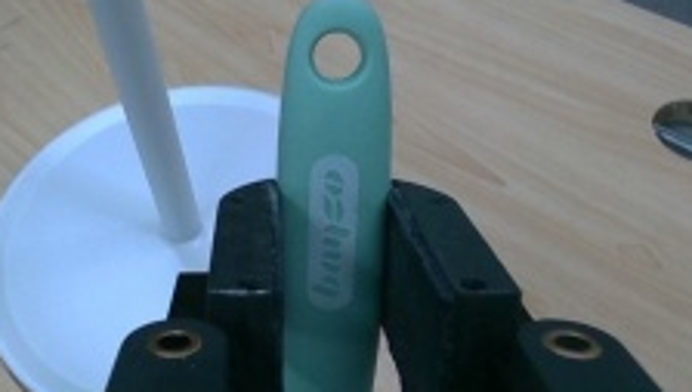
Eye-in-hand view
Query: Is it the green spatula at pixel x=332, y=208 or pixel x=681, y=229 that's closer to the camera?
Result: The green spatula at pixel x=332, y=208.
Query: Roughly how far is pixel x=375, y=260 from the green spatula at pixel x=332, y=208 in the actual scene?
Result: 0.5in.
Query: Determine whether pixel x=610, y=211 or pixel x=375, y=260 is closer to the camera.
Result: Pixel x=375, y=260.
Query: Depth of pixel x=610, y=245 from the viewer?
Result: 13.7in.
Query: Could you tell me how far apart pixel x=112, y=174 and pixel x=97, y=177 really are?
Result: 0.3in.
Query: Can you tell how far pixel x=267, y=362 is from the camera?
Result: 3.0in.
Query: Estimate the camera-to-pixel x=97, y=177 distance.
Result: 13.9in.
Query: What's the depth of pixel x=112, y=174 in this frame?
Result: 14.0in.
